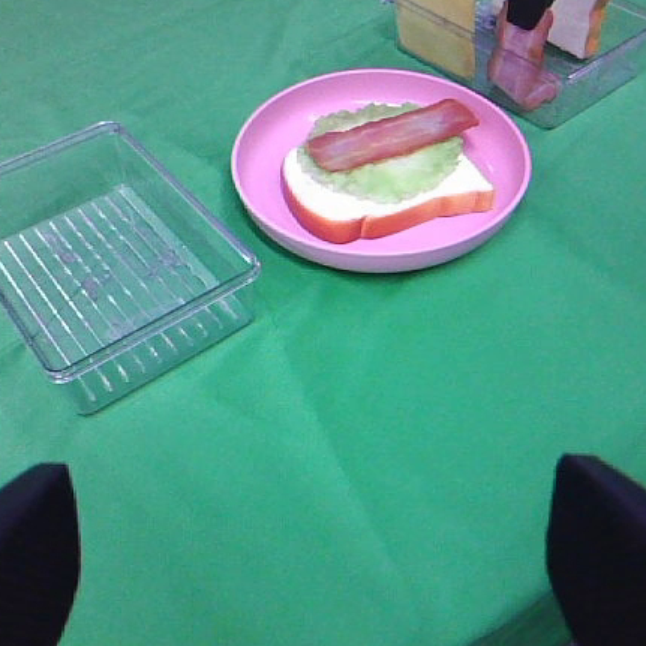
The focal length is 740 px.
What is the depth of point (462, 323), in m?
0.46
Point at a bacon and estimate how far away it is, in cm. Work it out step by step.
Location: (397, 135)
Edges: (312, 158), (472, 113)
Size in pixels = sqrt((472 - 312)**2 + (158 - 113)**2) = 166 px
Actual size ~ 12.6 cm
Depth = focal length * actual size / size in pixels = 740 * 12.6 / 166 = 56.2 cm
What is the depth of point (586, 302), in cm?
47.1
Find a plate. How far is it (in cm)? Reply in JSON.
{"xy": [281, 123], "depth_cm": 57.4}
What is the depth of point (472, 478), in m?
0.39
